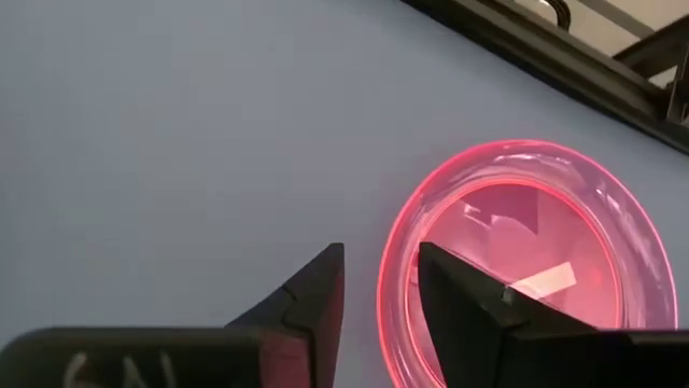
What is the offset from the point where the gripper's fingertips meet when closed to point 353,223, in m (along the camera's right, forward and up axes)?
(-0.007, 0.056, 0.006)

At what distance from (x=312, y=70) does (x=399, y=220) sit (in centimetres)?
8.5

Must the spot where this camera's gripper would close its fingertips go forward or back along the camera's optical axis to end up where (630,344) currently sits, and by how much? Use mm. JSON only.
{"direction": "back", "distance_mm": 74}

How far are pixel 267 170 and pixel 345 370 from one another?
0.318 feet

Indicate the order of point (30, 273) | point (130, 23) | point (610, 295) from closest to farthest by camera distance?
point (30, 273) < point (130, 23) < point (610, 295)

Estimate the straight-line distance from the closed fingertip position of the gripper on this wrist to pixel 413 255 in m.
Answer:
0.059

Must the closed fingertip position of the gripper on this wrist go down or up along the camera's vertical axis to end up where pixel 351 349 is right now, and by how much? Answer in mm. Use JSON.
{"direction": "down", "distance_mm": 51}

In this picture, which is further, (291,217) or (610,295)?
(610,295)

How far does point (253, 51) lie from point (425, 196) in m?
0.109

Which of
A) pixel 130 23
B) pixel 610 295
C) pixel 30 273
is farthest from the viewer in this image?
pixel 610 295

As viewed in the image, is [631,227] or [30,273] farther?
[631,227]

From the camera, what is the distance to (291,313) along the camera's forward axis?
63 mm

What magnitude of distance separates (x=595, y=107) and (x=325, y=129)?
15.9 centimetres

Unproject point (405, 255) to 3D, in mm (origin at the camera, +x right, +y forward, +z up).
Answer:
(28, 164, -28)

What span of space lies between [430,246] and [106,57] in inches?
6.38

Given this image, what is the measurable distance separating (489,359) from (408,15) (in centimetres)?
17.8

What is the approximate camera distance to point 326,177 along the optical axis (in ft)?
0.546

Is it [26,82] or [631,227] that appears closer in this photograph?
[26,82]

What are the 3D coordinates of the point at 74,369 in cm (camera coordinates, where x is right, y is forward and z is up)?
(-2.8, 3.6, -1.8)

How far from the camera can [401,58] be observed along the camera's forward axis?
0.182 m

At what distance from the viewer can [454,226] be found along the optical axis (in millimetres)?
173

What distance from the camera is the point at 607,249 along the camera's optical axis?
0.610 feet

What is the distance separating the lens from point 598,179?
186 millimetres

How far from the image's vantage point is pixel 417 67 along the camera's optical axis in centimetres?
18.4

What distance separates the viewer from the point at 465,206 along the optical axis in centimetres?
17.5

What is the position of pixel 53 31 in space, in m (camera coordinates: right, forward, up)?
(-0.129, 0.152, 0.073)

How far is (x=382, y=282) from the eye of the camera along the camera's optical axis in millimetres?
161
